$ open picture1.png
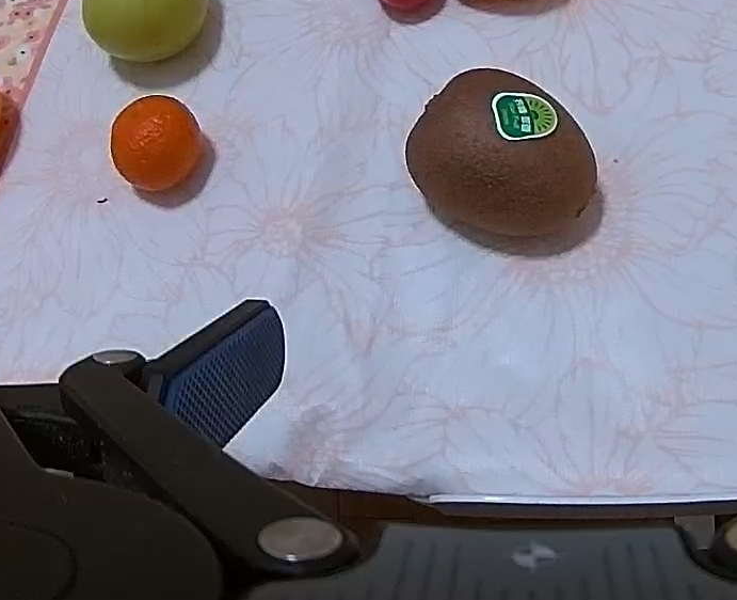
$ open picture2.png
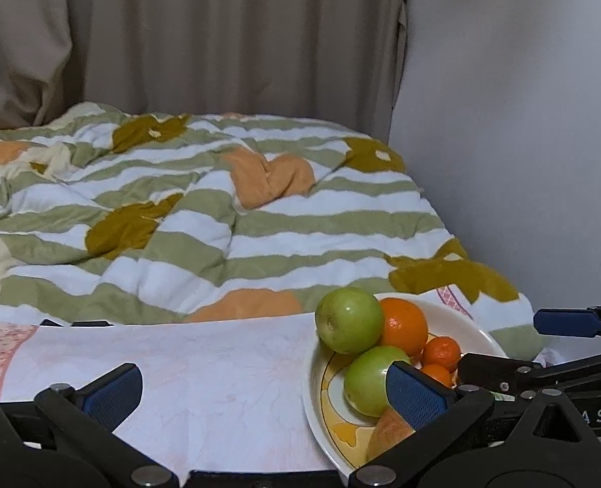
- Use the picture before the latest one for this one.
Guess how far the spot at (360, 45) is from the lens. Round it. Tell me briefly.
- Close to 12 in.
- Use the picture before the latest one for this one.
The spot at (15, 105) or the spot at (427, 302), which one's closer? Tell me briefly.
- The spot at (427, 302), it seems.
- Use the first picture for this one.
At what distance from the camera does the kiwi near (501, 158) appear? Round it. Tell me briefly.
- Looks like 10 in.
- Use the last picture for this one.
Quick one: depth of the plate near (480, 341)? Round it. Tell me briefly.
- It's roughly 13 in from the lens.
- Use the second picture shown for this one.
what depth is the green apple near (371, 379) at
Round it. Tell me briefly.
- Maybe 10 in.
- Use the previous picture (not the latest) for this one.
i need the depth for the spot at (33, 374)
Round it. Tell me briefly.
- It's about 11 in away.
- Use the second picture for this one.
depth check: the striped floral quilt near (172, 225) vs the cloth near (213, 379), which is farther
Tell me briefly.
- The striped floral quilt is the farther one.
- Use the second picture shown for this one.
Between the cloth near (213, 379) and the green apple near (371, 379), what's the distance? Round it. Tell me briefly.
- It comes to 5 in.
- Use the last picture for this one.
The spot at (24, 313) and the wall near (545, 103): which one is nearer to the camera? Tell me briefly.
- Looks like the spot at (24, 313).
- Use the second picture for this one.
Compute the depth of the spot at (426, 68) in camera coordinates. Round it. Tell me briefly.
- Approximately 42 in.
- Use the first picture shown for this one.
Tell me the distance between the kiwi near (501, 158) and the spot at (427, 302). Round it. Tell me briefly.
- Looks like 2 in.
